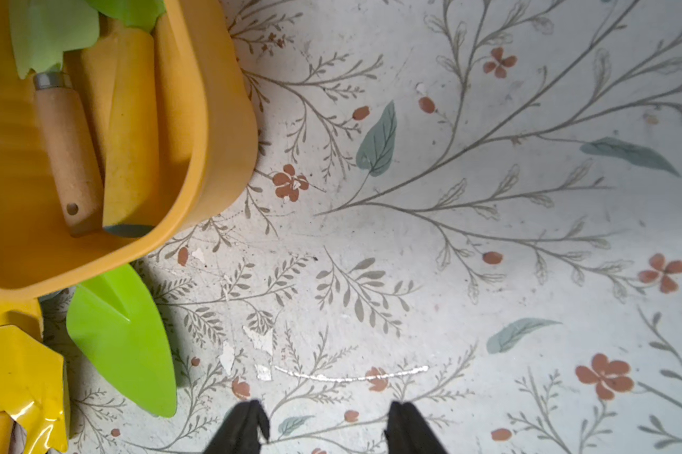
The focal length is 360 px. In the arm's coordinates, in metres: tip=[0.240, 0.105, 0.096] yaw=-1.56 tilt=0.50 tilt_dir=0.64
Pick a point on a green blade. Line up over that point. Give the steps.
Green blade: at (54, 22)
Spot straight below the gripper: (383, 313)
Error right in the image: about -0.189 m
Error up in the image: about 0.148 m
Image right, in the arm's axes = (cos(yaw), sin(yaw)) = (cos(-1.56), sin(-1.56)) = (0.011, -1.000)
Image up, in the arm's axes = (-sin(yaw), cos(yaw)) = (1.000, 0.011)
Move = error right * image right + error up * image up = -0.189 * (0.011, -1.000) + 0.148 * (1.000, 0.011) = (0.146, 0.191) m
New position = tip + move = (0.240, 0.105) + (0.146, 0.191) = (0.386, 0.296) m
Distance to move = sqrt(0.146^2 + 0.191^2) = 0.240 m
Lined up before the move (within 0.02 m)? 0.240 >= 0.02, so no
